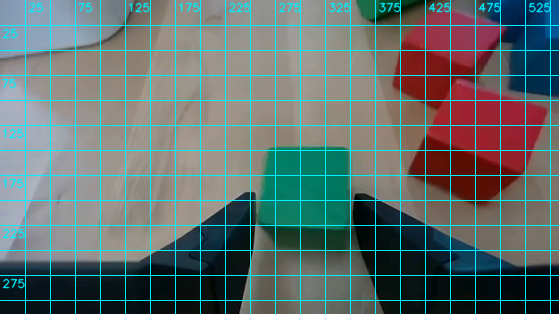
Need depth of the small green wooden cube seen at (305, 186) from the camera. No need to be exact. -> The small green wooden cube seen at (305, 186) sits 9cm from the camera.
